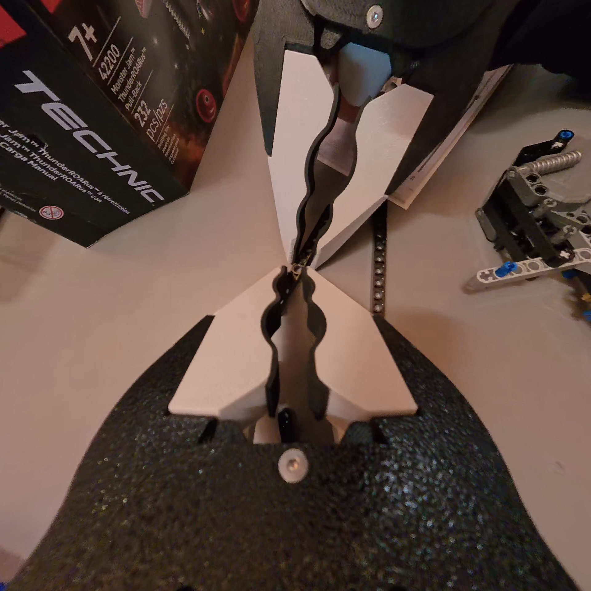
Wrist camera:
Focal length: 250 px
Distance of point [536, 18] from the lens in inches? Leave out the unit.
4.9
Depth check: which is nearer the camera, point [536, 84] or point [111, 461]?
point [111, 461]
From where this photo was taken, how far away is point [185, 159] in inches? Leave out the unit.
7.1
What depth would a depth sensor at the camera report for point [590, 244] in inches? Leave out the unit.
5.1
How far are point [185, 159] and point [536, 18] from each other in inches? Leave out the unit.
8.3
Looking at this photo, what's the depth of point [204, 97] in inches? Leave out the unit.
7.3
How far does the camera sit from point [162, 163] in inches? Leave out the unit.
6.4
